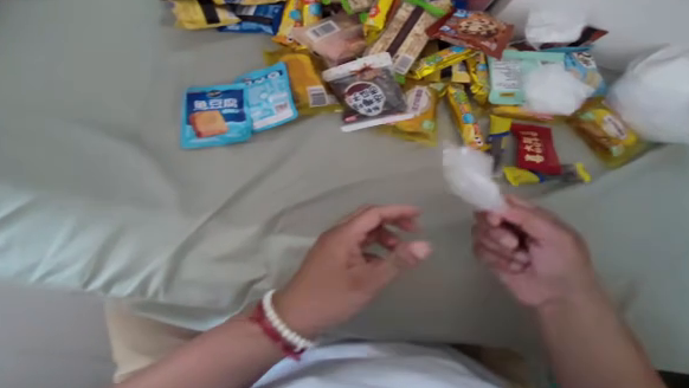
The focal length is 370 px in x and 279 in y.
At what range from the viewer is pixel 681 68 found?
403 mm

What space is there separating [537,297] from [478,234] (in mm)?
75

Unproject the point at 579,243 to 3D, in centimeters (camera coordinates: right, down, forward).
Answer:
(18.9, 5.2, 30.5)

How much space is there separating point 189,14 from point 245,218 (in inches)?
11.65

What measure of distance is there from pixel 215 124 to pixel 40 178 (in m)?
0.163

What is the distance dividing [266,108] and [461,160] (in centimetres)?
22.1

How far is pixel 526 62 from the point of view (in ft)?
1.341

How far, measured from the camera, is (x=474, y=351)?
0.504 metres

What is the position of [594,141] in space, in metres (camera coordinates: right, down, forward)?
(0.326, -0.088, 0.454)

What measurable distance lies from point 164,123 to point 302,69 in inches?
6.26

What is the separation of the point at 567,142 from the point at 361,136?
0.272 m

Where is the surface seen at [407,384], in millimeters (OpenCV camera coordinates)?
(46, 170, 305)

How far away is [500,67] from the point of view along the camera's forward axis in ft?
1.351

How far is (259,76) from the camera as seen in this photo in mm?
389

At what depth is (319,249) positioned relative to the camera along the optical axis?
311 millimetres

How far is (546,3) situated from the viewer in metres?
0.366

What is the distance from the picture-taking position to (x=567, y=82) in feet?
1.319

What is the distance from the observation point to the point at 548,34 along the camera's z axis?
39.9 cm
